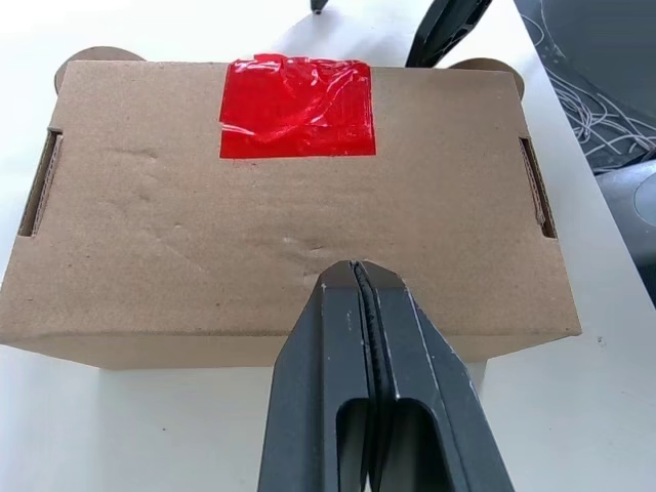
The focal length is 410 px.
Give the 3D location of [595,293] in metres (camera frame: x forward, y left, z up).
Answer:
(0.146, -0.097, -0.017)

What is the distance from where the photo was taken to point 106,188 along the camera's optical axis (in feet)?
0.38

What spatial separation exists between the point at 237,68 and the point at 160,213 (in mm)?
50

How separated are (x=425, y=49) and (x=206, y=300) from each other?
138 mm

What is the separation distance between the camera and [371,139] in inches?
4.86

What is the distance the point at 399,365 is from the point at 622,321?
0.412 ft

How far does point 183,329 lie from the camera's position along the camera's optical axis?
0.327 feet

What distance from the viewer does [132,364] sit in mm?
135

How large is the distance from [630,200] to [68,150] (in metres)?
0.46

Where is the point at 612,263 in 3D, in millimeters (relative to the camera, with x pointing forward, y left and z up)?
(155, -110, -6)

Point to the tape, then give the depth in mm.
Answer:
(295, 108), 127 mm

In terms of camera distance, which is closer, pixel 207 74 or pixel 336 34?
pixel 207 74

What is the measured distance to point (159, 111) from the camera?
0.13 metres

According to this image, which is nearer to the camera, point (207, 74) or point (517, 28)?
point (207, 74)

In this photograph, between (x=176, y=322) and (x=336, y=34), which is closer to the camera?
(x=176, y=322)

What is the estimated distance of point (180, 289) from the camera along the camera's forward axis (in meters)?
0.10

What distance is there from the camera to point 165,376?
5.25 inches

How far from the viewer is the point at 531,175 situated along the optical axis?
124 millimetres
